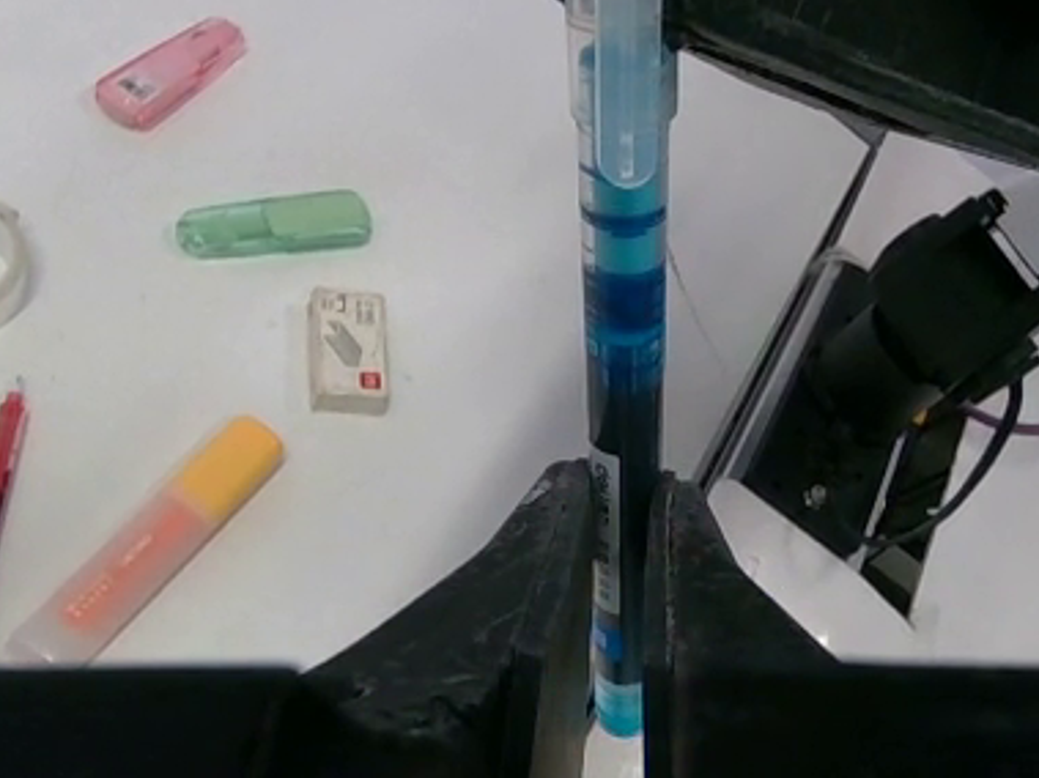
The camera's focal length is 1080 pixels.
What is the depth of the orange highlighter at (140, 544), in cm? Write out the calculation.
Physical span: about 2.5 cm
Endpoints: (122, 526), (173, 576)
Apparent span = sqrt((173 - 122)^2 + (576 - 526)^2) = 71 px
Distance from the camera = focal length * physical span / apparent span = 1080 * 2.5 / 71 = 38.0 cm
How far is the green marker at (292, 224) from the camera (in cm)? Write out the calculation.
Physical span: about 8.7 cm
Endpoints: (173, 238), (372, 215)
Apparent span = sqrt((372 - 173)^2 + (238 - 215)^2) = 200 px
Distance from the camera = focal length * physical span / apparent span = 1080 * 8.7 / 200 = 47.0 cm
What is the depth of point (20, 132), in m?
0.449
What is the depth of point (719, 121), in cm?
69.5
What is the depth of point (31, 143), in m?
0.450
